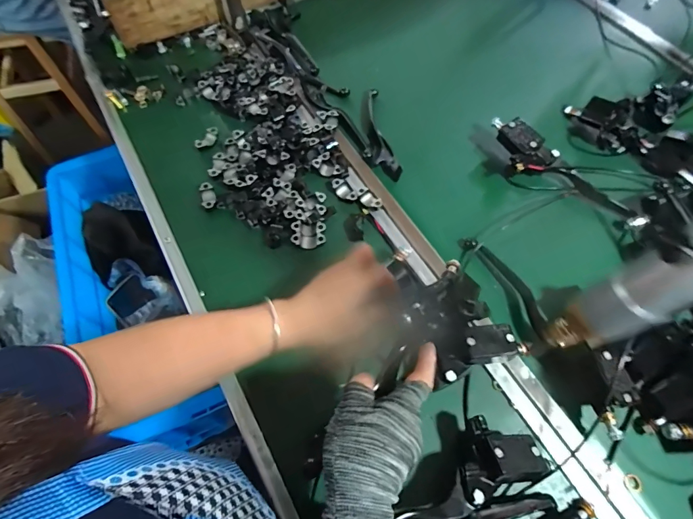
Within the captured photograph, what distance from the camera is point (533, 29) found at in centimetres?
73.6

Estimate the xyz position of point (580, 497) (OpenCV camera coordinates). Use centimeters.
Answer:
(23.3, 23.7, 37.9)

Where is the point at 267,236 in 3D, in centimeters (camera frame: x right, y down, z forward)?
(-10.6, -3.2, 51.5)

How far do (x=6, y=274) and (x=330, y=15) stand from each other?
2.815 ft

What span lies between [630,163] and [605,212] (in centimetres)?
11.0

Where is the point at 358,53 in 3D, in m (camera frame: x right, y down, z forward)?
(0.023, -0.384, 0.710)

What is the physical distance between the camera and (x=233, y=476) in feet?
0.884

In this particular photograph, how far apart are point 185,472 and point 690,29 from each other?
1.114 meters

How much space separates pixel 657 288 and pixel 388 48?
0.645 meters

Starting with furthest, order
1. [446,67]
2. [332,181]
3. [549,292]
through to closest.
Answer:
[446,67] → [332,181] → [549,292]

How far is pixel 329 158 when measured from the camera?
1.879 feet

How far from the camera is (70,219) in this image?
2.335 ft

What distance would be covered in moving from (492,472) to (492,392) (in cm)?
9.0

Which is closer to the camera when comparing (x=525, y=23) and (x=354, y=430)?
(x=354, y=430)

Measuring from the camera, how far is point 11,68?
1.429 meters

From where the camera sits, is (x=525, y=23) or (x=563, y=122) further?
(x=525, y=23)

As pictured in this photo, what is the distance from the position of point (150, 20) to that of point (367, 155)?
18.45 inches

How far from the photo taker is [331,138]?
584mm

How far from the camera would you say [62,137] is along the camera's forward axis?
173.9 centimetres

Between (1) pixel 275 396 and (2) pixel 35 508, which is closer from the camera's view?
(2) pixel 35 508

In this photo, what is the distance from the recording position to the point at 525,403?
1.372 feet

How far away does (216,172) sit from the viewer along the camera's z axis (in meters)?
0.556

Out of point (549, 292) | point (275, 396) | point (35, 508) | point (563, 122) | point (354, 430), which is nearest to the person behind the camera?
point (35, 508)
